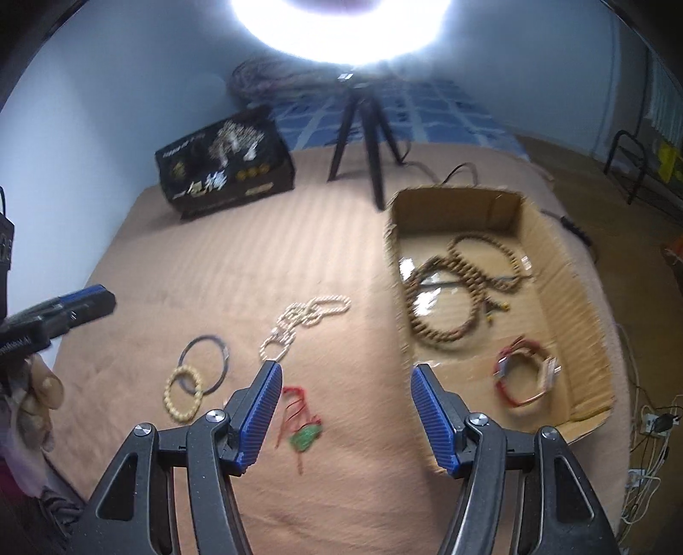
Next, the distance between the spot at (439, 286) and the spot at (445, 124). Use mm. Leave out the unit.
555
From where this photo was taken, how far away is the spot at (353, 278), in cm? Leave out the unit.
28.7
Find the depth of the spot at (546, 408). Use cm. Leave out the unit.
16.8
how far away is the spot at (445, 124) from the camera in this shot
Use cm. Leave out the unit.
54.5
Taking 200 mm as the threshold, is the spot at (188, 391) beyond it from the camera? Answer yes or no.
Yes.
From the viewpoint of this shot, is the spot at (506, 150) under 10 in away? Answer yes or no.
No.
